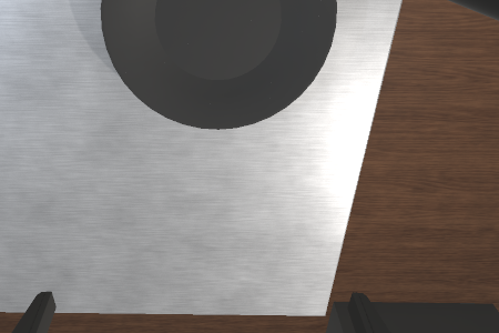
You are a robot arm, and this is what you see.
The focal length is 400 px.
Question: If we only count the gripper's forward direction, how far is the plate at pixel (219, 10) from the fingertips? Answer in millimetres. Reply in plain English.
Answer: About 263 millimetres along the axis.

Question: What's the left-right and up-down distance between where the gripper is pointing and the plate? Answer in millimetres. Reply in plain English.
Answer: Slide 12 millimetres to the right and 18 millimetres up.

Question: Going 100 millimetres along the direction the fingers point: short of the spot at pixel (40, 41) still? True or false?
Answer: true

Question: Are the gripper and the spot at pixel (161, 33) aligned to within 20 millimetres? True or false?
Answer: false

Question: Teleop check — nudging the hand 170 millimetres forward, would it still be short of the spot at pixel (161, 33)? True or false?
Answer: true

